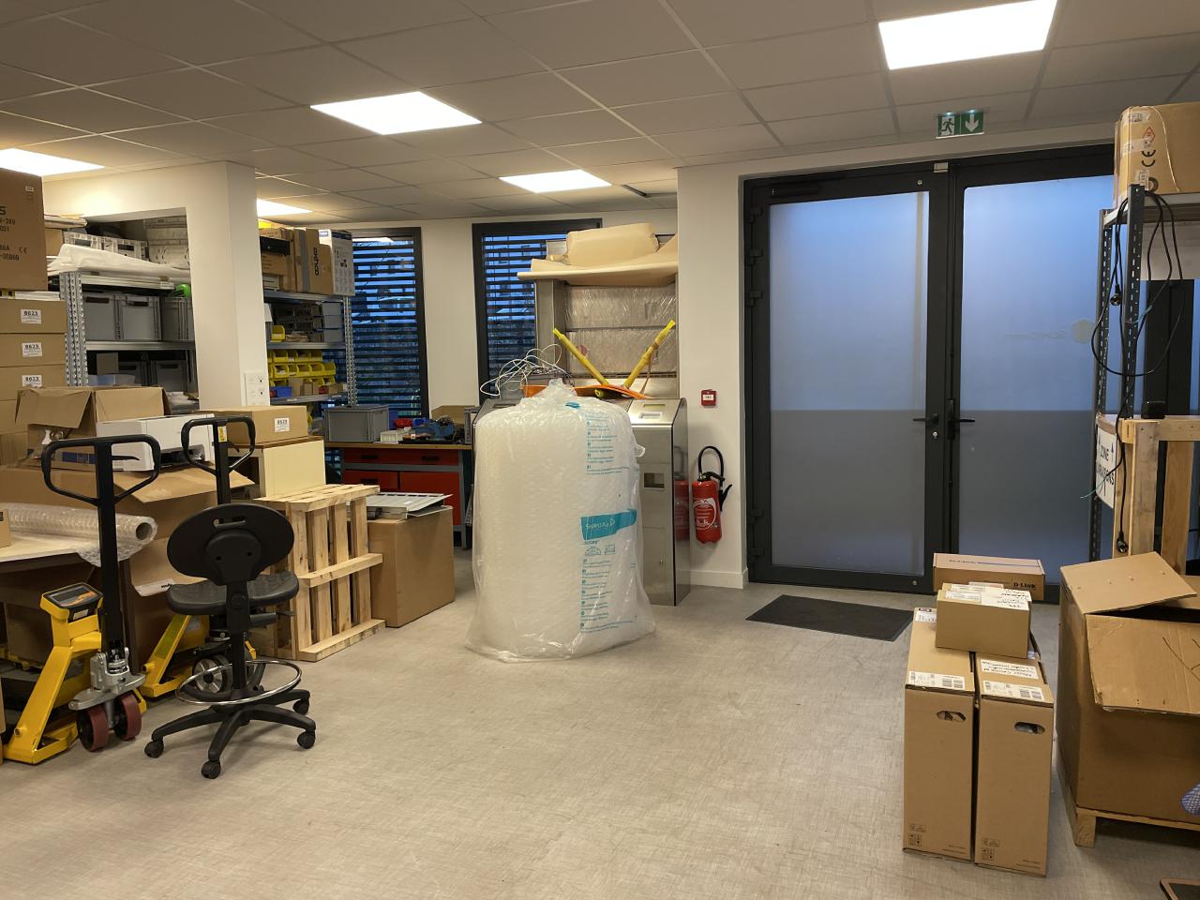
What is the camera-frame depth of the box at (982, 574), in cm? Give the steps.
Edges: (932, 573), (1045, 581)
Real size parallel to the image plane ~ 40.4 cm
Apparent size = sqrt((1045 - 932)**2 + (581 - 573)**2) = 113 px
Focal length ~ 900 px
Depth = focal length * real size / apparent size = 900 * 40.4 / 113 = 321.8 cm
